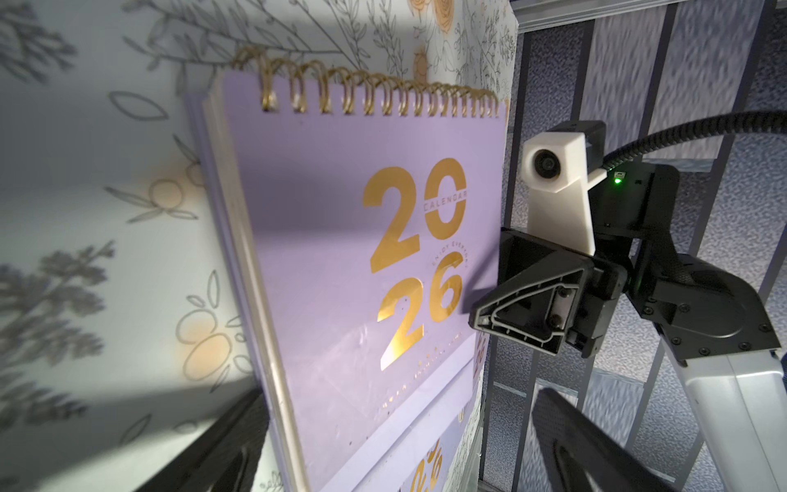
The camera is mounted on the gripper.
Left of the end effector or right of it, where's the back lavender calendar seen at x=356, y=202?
The back lavender calendar seen at x=356, y=202? left.
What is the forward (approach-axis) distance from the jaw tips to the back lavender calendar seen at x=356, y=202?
Roughly 0.035 meters ahead of the tips.
